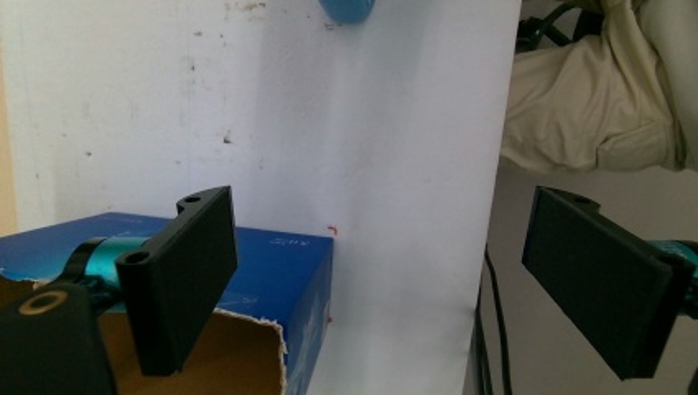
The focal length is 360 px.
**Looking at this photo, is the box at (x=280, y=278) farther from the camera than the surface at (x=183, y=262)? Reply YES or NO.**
YES

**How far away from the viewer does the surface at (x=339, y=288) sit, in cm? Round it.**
About 36 centimetres.

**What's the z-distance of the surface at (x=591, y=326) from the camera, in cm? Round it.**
Maybe 8 centimetres.

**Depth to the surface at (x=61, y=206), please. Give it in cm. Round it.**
I'd say 38 centimetres.

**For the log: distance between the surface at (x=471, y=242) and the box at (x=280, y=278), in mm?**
About 184 millimetres.

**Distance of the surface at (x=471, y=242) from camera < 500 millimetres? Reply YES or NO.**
YES

